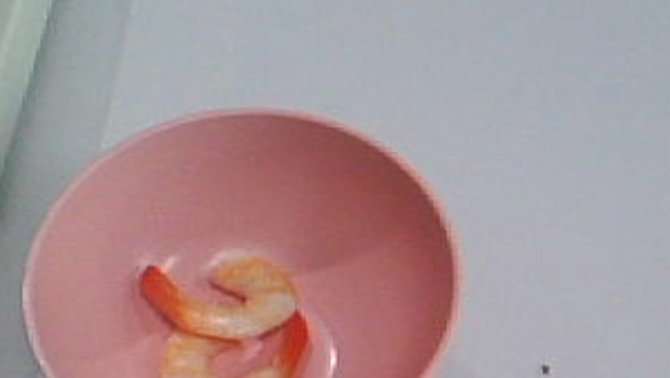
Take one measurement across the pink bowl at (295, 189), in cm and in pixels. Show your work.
Physical size: about 13.2 cm
Edge pixels: (25, 290), (456, 290)
Apparent size = 456 - 25 = 431 px
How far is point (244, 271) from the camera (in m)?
0.39
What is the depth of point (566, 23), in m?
0.48
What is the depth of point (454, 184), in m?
0.43
